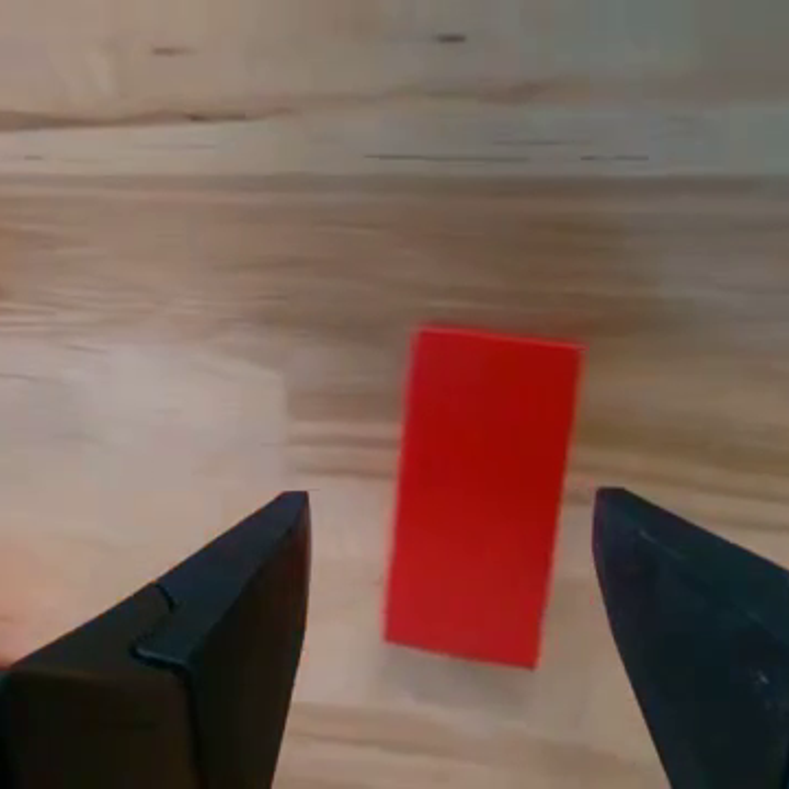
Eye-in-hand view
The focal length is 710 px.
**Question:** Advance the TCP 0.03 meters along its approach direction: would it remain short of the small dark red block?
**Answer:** No

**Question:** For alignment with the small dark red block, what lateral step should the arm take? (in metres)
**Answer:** 0.006 meters to the right, approximately.

